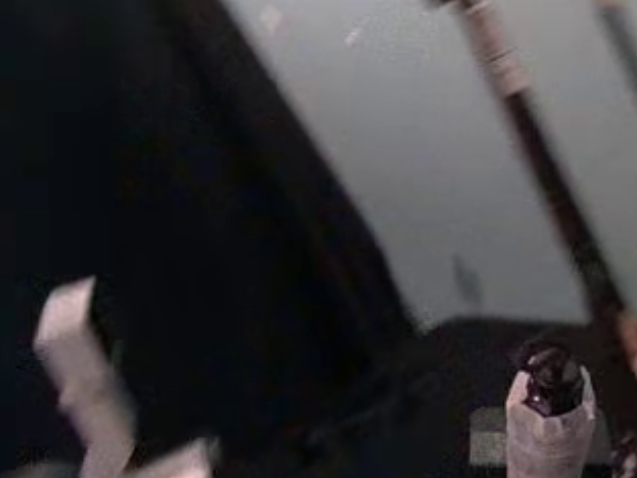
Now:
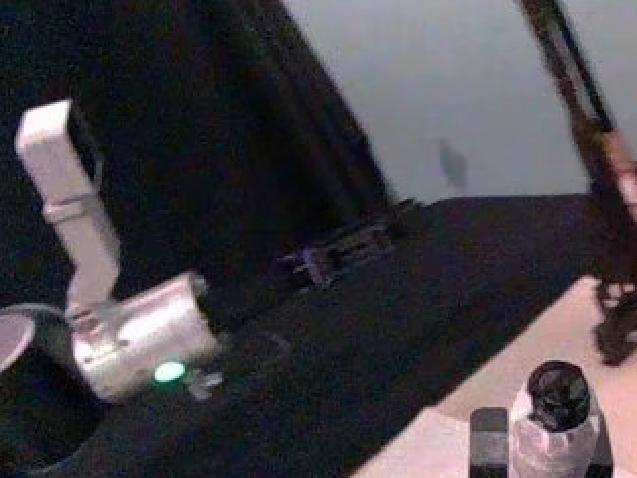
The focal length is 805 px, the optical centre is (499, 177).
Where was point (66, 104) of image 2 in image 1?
[88, 286]
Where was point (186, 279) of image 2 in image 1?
[200, 446]
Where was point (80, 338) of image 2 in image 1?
out of view
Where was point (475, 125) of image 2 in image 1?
[489, 248]
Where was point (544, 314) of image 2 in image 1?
hidden
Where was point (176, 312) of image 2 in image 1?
out of view
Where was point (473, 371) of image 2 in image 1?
out of view
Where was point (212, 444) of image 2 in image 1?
out of view
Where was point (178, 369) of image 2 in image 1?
out of view
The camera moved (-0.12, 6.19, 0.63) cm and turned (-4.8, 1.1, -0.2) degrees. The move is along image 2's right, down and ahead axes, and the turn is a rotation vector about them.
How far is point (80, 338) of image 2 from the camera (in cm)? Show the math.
Match in image 1: out of view, so can't triangulate
Depth by eye ≈ 46.3 cm
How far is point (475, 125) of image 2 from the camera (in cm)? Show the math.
Match in image 1: (489, 248)
Lens distortion: small
Without the rotation = (489, 248) rotated by (4.8, -1.1, 0.2) degrees = (473, 180)
Disparity in y = 180 - 125 = 55 px
Pixels from centre = 180 - 177 = 3 px
Depth = (focal length · move down - pixels from centre · move ahead) / disparity = (805 · 6.19 - 3 · 0.63) / 55 = (4982.95 - 1.89) / 55 = 4981.06 / 55 = 90.6 cm
